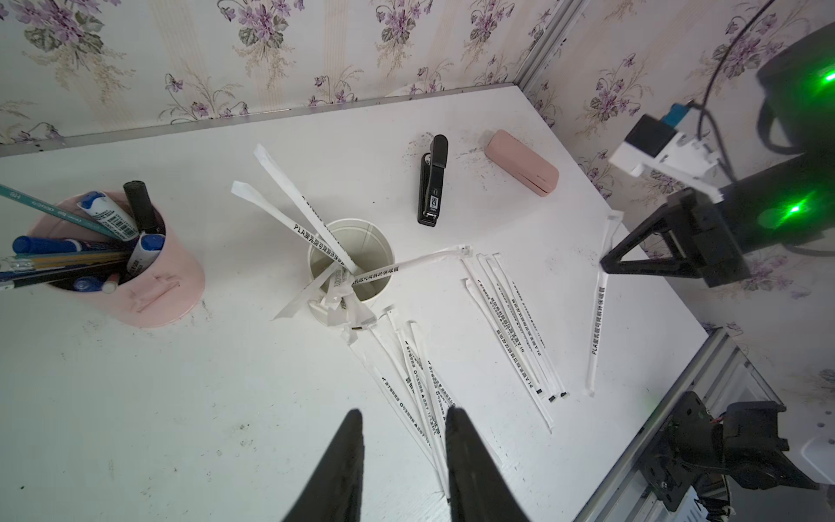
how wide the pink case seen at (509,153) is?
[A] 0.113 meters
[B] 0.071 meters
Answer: [B]
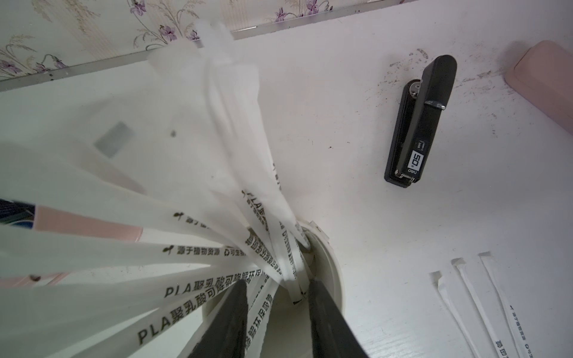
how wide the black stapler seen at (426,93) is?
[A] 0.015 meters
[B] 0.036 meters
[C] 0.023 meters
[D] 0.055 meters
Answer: [D]
